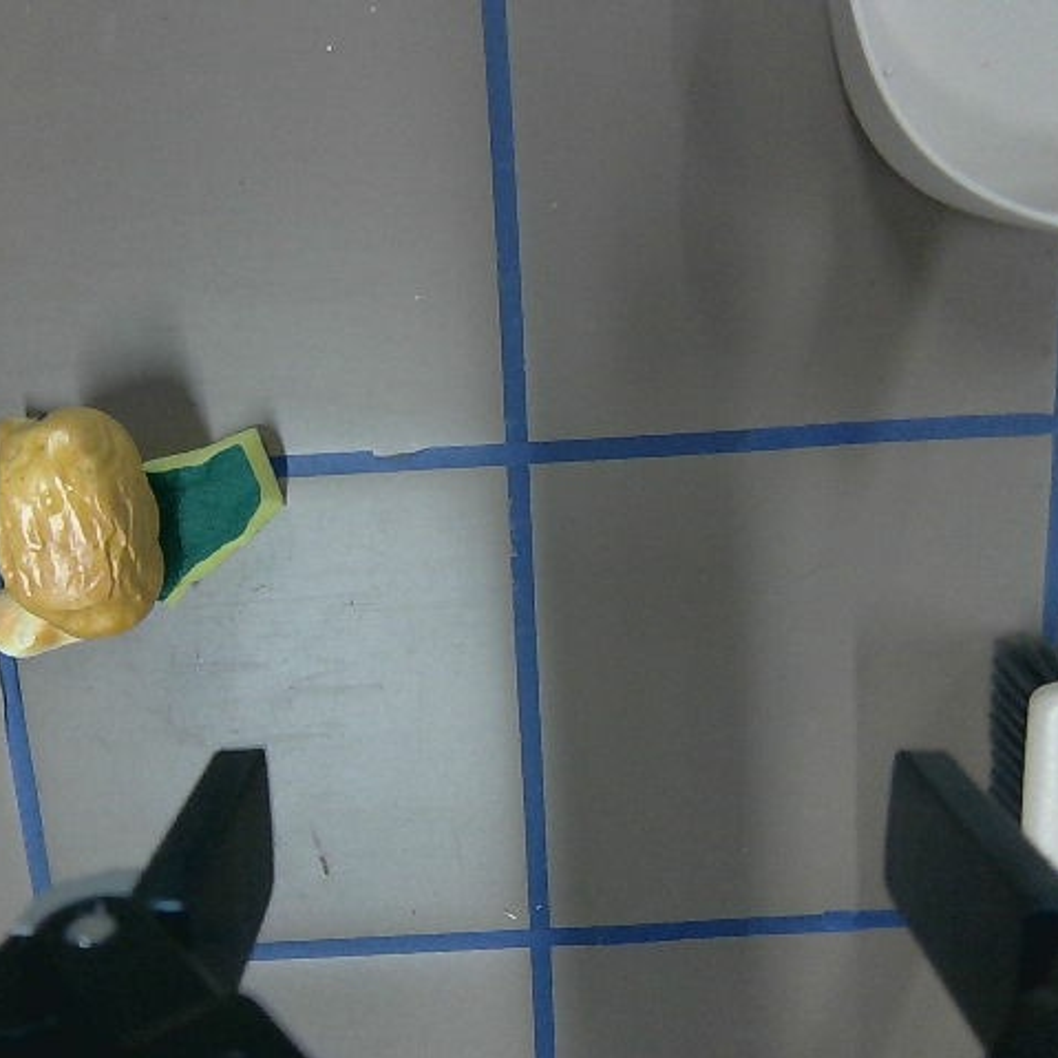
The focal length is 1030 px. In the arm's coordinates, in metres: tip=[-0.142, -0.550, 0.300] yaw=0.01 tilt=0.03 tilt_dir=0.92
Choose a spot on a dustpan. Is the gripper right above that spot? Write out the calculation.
Dustpan: at (1028, 111)
Where the gripper would land: (532, 490)
Gap right in the picture ≈ 0.206 m
Gap up in the picture ≈ 0.154 m
Picture right, in the arm's axes = (cos(yaw), sin(yaw)) = (cos(0.01), sin(0.01)) = (1.000, 0.010)
Picture up, in the arm's axes = (-sin(yaw), cos(yaw)) = (-0.010, 1.000)
Move = gap right × picture right + gap up × picture up = 0.206 × (1.000, 0.010) + 0.154 × (-0.010, 1.000) = (0.204, 0.156) m
Goal = tip + move = (-0.142, -0.550) + (0.204, 0.156) = (0.062, -0.394) m
Length of the move = √(0.204² + 0.156²) = 0.257 m
Lined up (within 0.02 m)? 0.257 ≥ 0.02, so no
